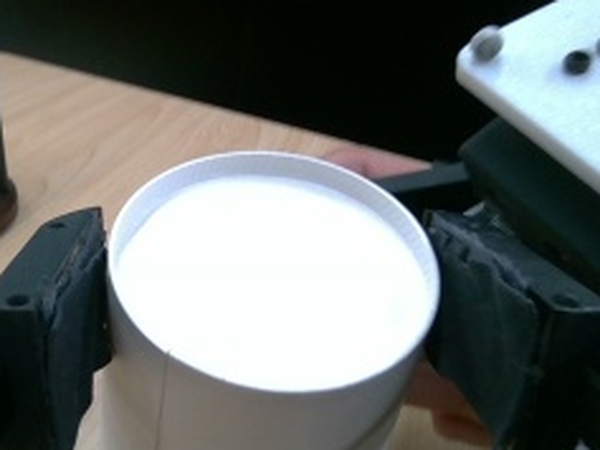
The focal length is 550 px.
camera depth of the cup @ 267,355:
8.0 cm
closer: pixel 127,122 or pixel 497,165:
Pixel 497,165
